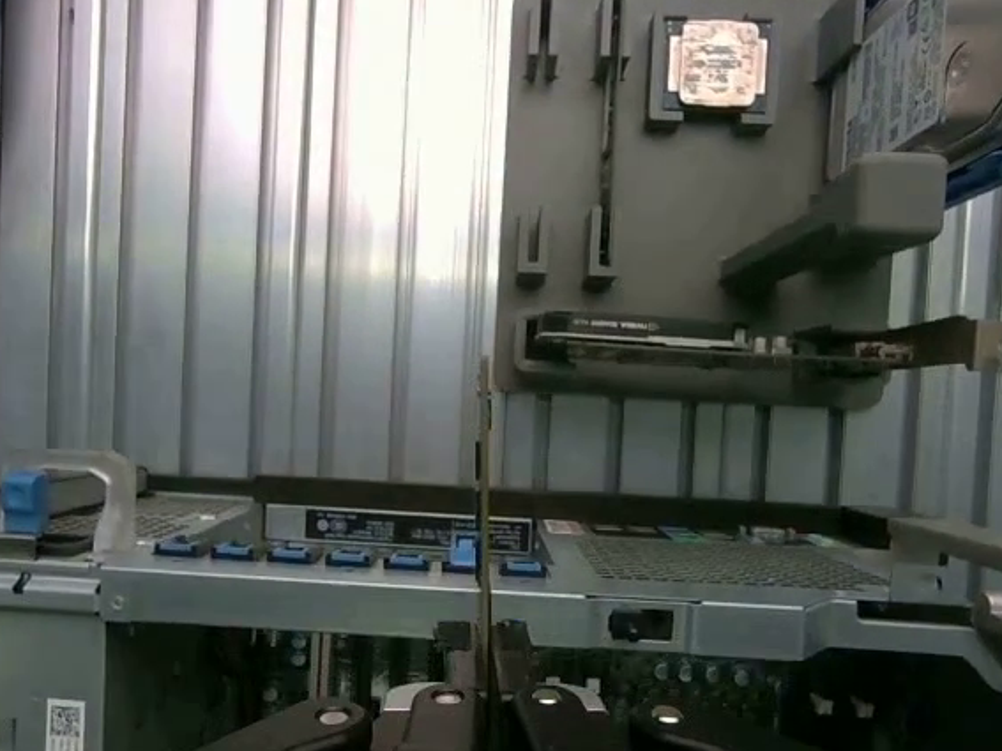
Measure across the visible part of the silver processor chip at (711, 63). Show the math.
Real size ≈ 4.9 cm
Endpoints: (670, 63), (766, 63)
Size in pixels = 766 - 670 = 96 px
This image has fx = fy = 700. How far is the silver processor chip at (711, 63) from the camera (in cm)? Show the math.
Depth = focal length × real size / size in pixels = 700 × 4.9 / 96 = 35.7 cm
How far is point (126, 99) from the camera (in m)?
0.391
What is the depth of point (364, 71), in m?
0.384
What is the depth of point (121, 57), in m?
0.390
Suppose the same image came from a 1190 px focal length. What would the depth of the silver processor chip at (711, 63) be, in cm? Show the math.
Depth = focal length × real size / size in pixels = 1190 × 4.9 / 96 = 60.7 cm
